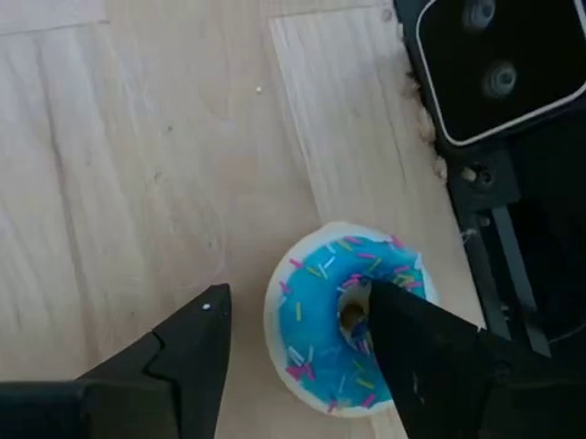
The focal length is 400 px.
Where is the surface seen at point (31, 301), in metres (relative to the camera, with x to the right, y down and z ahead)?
(-0.067, 0.021, 0.095)

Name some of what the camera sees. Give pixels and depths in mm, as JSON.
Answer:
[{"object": "small blue donut", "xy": [348, 318], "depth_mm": 105}]

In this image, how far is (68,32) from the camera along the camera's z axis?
106 mm

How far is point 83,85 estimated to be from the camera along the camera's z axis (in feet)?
0.345

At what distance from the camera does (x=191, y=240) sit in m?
0.108

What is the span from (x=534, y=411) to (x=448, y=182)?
9.0cm

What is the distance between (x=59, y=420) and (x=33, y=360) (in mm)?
77

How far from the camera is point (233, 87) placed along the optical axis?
0.381 ft

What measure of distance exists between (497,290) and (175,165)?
0.106 meters

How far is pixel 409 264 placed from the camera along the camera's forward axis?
0.360 feet

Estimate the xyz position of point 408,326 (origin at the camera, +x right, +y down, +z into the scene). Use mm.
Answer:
(23, 22, 83)

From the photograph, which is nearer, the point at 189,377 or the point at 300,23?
the point at 189,377

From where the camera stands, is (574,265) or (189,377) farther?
(574,265)

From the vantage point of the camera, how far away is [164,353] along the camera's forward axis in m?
0.064

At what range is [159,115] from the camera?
0.110m

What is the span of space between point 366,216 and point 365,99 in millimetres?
37

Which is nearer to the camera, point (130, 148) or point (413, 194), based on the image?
point (130, 148)

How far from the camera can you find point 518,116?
104 millimetres
